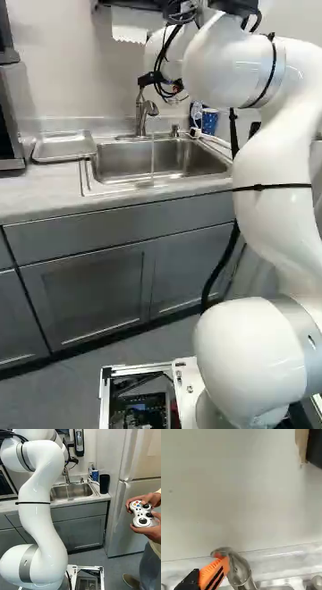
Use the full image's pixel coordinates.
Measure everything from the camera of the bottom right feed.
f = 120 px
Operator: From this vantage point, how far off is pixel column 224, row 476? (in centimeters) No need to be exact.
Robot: I'd estimate 24 centimeters.
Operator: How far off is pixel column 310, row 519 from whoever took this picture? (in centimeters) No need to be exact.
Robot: About 28 centimeters from the camera.
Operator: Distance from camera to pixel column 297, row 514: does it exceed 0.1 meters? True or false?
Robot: True.
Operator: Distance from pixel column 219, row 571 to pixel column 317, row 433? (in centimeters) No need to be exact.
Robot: The distance is about 23 centimeters.
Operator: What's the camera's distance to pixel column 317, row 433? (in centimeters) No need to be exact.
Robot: 16 centimeters or so.
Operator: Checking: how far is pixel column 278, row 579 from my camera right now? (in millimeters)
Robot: Depth: 353 millimeters.
